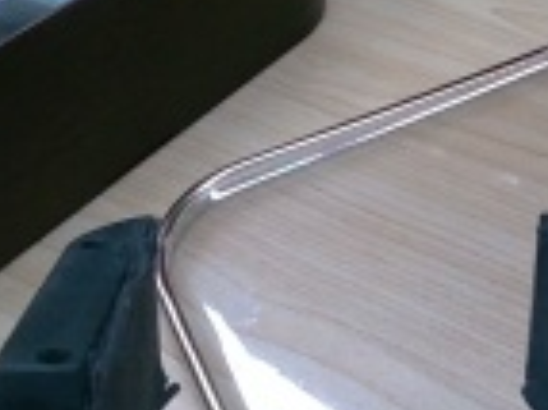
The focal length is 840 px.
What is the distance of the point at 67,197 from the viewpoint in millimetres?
258

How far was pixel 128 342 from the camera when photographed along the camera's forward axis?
80 mm

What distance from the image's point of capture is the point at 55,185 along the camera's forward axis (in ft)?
0.831

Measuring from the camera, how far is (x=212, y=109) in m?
0.295

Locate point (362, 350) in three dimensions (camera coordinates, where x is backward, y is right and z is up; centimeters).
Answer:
(-20.9, 2.2, -3.7)

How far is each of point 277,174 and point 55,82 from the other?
0.239 feet

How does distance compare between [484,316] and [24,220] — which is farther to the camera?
[24,220]

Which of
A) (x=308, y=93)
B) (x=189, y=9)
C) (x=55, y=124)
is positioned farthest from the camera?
(x=308, y=93)

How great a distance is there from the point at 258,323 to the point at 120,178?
0.270 ft

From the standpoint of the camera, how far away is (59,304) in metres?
0.080

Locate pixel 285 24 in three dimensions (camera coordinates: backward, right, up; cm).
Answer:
(-30.8, 0.4, 6.6)

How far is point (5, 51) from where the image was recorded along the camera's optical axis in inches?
8.77

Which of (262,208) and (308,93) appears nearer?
(262,208)

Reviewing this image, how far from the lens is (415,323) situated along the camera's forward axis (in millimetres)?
213

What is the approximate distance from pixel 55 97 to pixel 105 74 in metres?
0.019

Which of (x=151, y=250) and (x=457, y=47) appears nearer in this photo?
(x=151, y=250)

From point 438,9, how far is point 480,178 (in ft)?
0.331

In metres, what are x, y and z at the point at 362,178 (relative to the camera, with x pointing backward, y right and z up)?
(-0.257, 0.027, 0.008)

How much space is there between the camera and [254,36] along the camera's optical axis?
298 mm

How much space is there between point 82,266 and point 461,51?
23.8 centimetres

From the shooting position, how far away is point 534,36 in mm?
301

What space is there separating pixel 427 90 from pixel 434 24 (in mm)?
45

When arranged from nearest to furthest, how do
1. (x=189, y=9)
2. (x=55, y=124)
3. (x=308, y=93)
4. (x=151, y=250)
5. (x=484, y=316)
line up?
(x=151, y=250) → (x=484, y=316) → (x=55, y=124) → (x=189, y=9) → (x=308, y=93)
